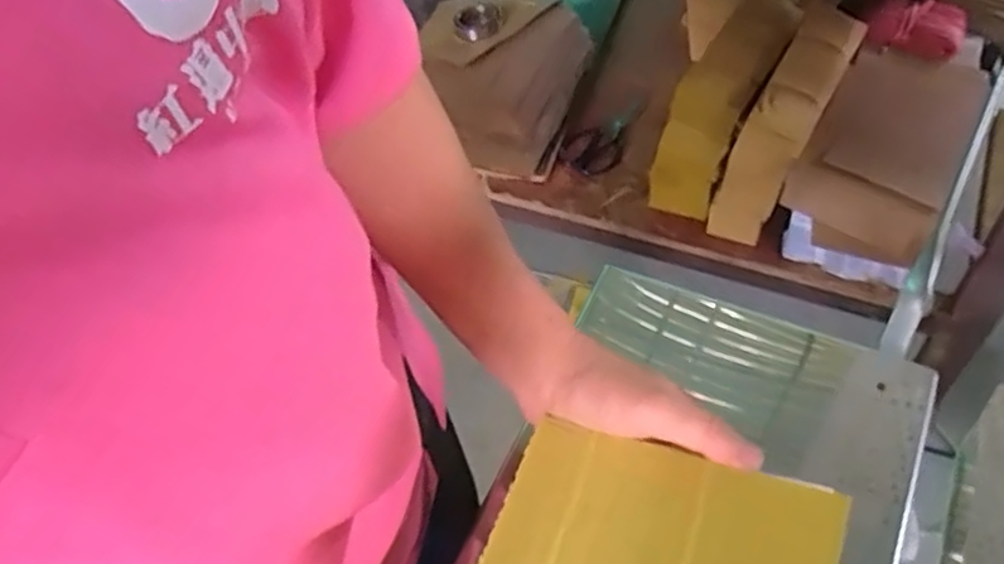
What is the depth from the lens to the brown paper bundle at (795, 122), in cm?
106.8
